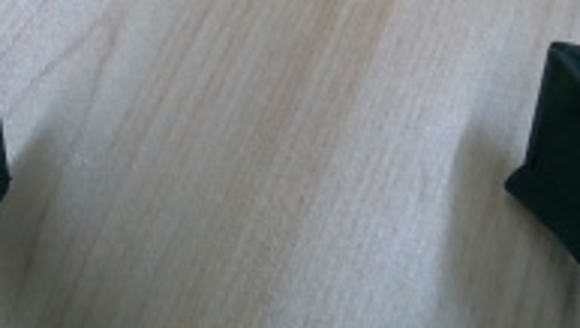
The surface at (x=58, y=148) — depth in inches? Round it. Answer in JSON. Answer: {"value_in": 4}
Quick one: depth of the surface at (x=542, y=248) in inches? Round it. Answer in JSON. Answer: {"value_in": 4}
Camera distance of the surface at (x=431, y=121) in inches? Round it. Answer in JSON. Answer: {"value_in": 4}
Could you estimate how far the surface at (x=425, y=170) is from the camera in inches? Round it. Answer in JSON. Answer: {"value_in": 4}
Depth estimate for the surface at (x=145, y=55), please. Report lengths in inches. Round it. Answer in JSON. Answer: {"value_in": 4}
Give me the range from the camera to the surface at (x=521, y=82). Report lengths in inches. Round it. Answer in JSON. Answer: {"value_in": 4}
What's the distance to the surface at (x=473, y=215) from the camera position in inches? Round it. Answer in JSON. Answer: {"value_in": 4}
Please determine how far apart the surface at (x=58, y=148) and the surface at (x=521, y=82) are. Report lengths in inches. Round it. Answer in JSON. Answer: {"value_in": 3}
